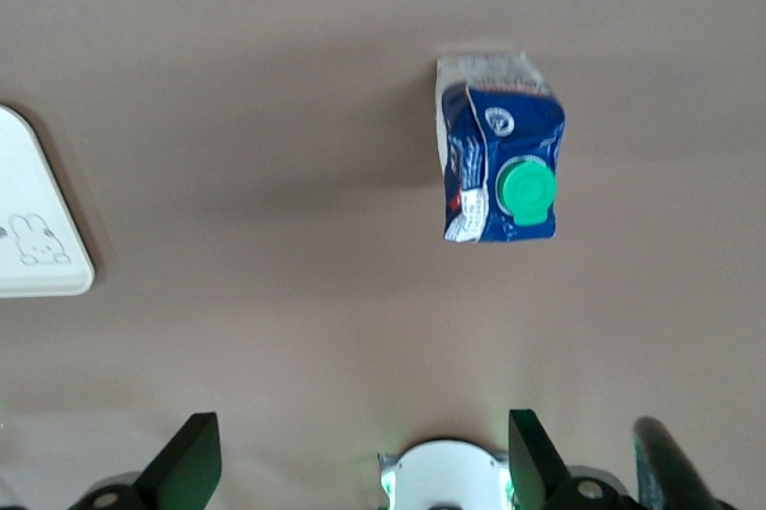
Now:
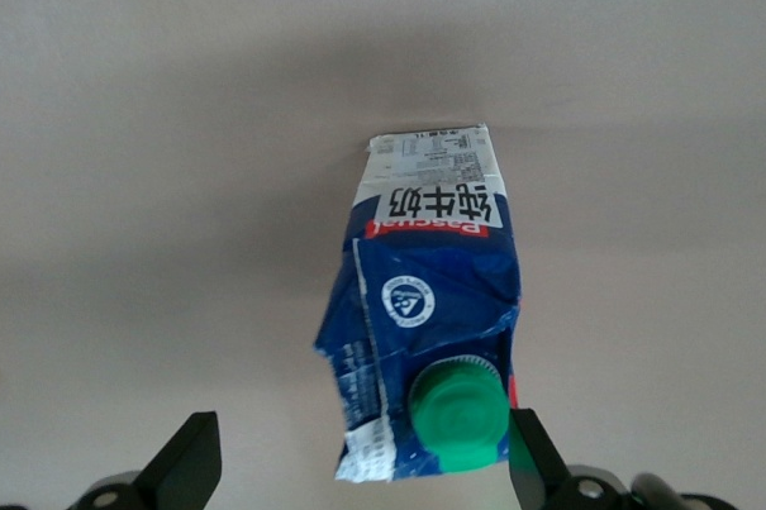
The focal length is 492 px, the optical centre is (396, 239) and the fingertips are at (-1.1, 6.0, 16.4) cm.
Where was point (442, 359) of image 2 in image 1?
[518, 156]
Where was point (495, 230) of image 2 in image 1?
[545, 96]
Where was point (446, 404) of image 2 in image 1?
[520, 179]
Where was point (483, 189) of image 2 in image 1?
[532, 80]
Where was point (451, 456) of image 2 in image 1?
[521, 213]
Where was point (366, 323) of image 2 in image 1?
[478, 126]
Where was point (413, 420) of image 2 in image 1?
[500, 189]
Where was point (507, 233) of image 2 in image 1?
[552, 97]
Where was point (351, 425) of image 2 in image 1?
[466, 188]
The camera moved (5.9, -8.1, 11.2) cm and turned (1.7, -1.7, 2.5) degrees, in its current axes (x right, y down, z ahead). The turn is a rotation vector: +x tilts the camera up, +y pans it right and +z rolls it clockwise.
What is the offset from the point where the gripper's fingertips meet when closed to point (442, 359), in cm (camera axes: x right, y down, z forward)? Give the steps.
Same point in image 1: (518, 156)
Lens distortion: small
With the camera's turn undone = (518, 156) rotated by (-1.7, 1.7, -2.5) degrees = (530, 165)
Disparity in y = 165 - 359 = -194 px
Pixels from centre = 165 - 239 = -74 px
Depth = (focal length · move down - pixels from centre · move ahead) / disparity = (492 · (-8.1) - (-74) · 11.2) / (-194) = (-3985.2 - (-828.8)) / (-194) = -3156.4 / (-194) = 16.3 cm
Right of the camera = (x - centre x) · depth / focal length = (442 - 396) · 16.3 / 492 = 1.5 cm
Down from the camera = (y - centre y) · depth / focal length = (359 - 239) · 16.3 / 492 = 4.0 cm
Offset = (right, down, depth) - fingertips = (1.5, 4.0, 16.3) - (-1.1, 6.0, 16.4) = (2.6, -2.0, -0.1) cm
Between the fingers? no
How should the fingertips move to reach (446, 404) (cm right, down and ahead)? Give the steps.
Same point in image 1: (520, 179)
Lens distortion: small
With the camera's turn undone = (520, 179) rotated by (-1.7, 1.7, -2.5) degrees = (533, 188)
Disparity in y = 188 - 404 = -216 px
Pixels from centre = 188 - 239 = -51 px
Depth = (focal length · move down - pixels from centre · move ahead) / disparity = (492 · (-8.1) - (-51) · 11.2) / (-216) = (-3985.2 - (-571.2)) / (-216) = -3414 / (-216) = 15.8 cm
Right of the camera = (x - centre x) · depth / focal length = (446 - 396) · 15.8 / 492 = 1.6 cm
Down from the camera = (y - centre y) · depth / focal length = (404 - 239) · 15.8 / 492 = 5.3 cm
Offset = (right, down, depth) - fingertips = (1.6, 5.3, 15.8) - (-1.1, 6.0, 16.4) = (2.7, -0.7, -0.6) cm
Between the fingers? maybe
